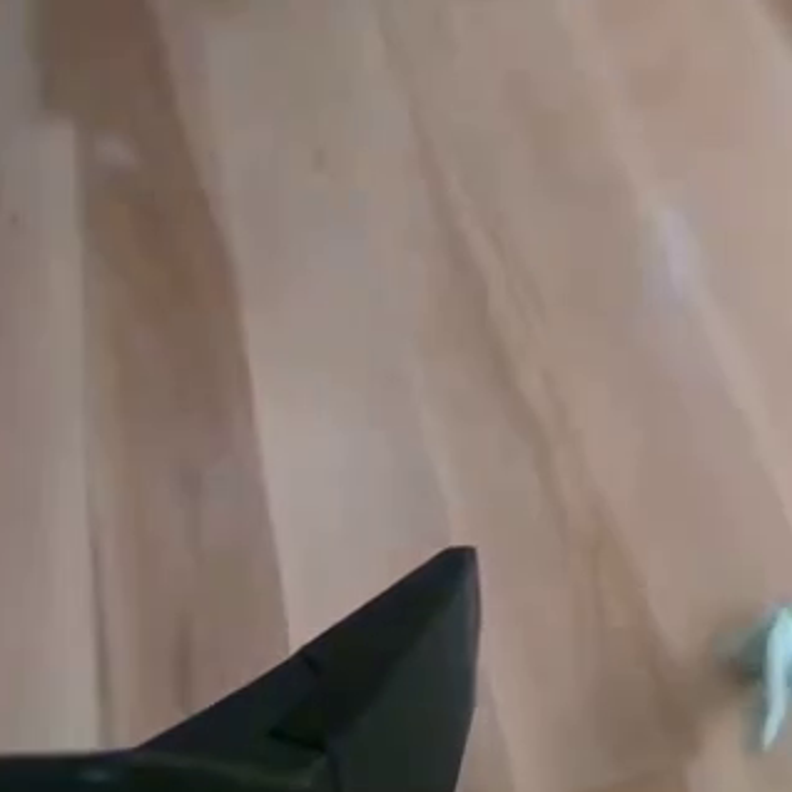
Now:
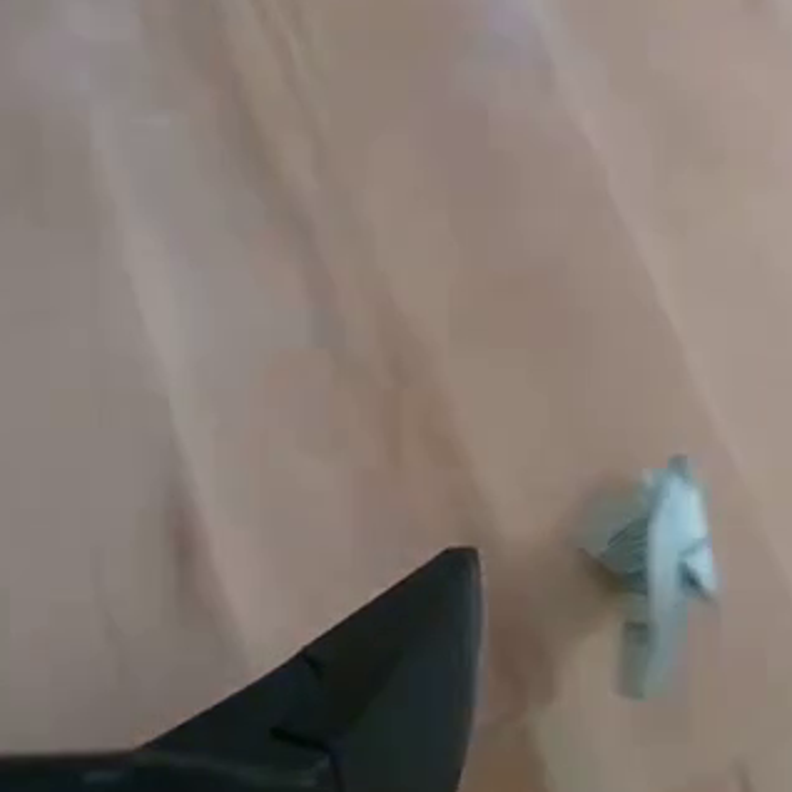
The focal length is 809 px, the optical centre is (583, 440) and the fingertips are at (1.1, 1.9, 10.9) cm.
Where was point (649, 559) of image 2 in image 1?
[767, 662]
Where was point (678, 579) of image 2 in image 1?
[787, 676]
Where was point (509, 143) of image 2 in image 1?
[668, 369]
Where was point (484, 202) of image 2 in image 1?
[652, 410]
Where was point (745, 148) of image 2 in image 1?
out of view
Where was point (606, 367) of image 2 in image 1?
[738, 530]
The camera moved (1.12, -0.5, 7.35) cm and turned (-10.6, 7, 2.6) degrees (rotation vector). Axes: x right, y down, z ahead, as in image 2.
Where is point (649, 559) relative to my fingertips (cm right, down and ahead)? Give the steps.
Same point in image 1: (767, 662)
Lens distortion: small
With the camera's turn undone = (767, 662) rotated by (10.6, -7, -2.6) degrees = (667, 498)
Disparity in y = 498 - 559 = -61 px
Pixels from centre = 498 - 440 = 58 px
Depth = (focal length · move down - pixels from centre · move ahead) / disparity = (809 · (-0.5) - 58 · 7.35) / (-61) = (-404.5 - 426.3) / (-61) = -830.8 / (-61) = 13.6 cm
Right of the camera = (x - centre x) · depth / focal length = (649 - 583) · 13.6 / 809 = 1.1 cm
Down from the camera = (y - centre y) · depth / focal length = (559 - 440) · 13.6 / 809 = 2.0 cm
Offset = (right, down, depth) - fingertips = (1.1, 2.0, 13.6) - (1.1, 1.9, 10.9) = (0.0, 0.1, 2.7) cm
Between the fingers? no
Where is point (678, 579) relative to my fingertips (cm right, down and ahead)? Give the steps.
Same point in image 1: (787, 676)
Lens distortion: small
With the camera's turn undone = (787, 676) rotated by (10.6, -7, -2.6) degrees = (686, 510)
Disparity in y = 510 - 579 = -69 px
Pixels from centre = 510 - 440 = 70 px
Depth = (focal length · move down - pixels from centre · move ahead) / disparity = (809 · (-0.5) - 70 · 7.35) / (-69) = (-404.5 - 514.5) / (-69) = -919 / (-69) = 13.3 cm
Right of the camera = (x - centre x) · depth / focal length = (678 - 583) · 13.3 / 809 = 1.6 cm
Down from the camera = (y - centre y) · depth / focal length = (579 - 440) · 13.3 / 809 = 2.3 cm
Offset = (right, down, depth) - fingertips = (1.6, 2.3, 13.3) - (1.1, 1.9, 10.9) = (0.5, 0.4, 2.4) cm
Between the fingers? no
